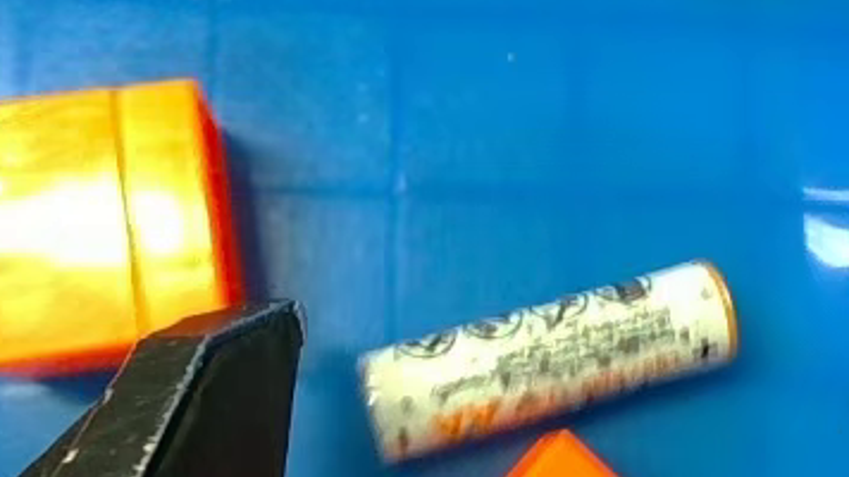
Operator: What width must the gripper clear to close on the battery @ (513, 368)? I need it in inches. Tell me briefly.
Robot: It measures about 0.5 in.
Operator: Actual length of the battery @ (513, 368), please. I need it in inches. Tell me briefly.
Robot: 1.9 in end to end.
Operator: camera to the orange plastic building brick @ (84, 201) distance pls
I need it in inches. Tell me briefly.
Robot: I'd say 4.1 in.
